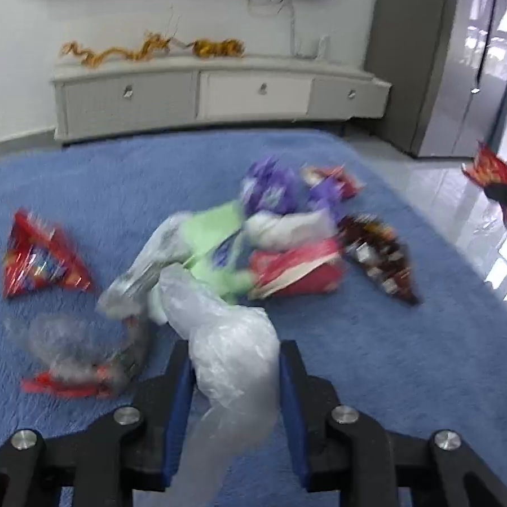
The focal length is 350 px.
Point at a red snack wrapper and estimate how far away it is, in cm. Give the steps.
Location: (308, 269)
Opposite edges: (253, 272), (343, 264)
Size in pixels = √((343 - 253)² + (272 - 264)²) = 90 px
Physical size ≈ 7.7 cm
Depth = focal length · physical size / size in pixels = 350 · 7.7 / 90 = 29.9 cm
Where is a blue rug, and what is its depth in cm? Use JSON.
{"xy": [453, 361], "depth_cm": 25.9}
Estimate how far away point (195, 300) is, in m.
0.133
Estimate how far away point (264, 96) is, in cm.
154.4
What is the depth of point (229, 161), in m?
0.475
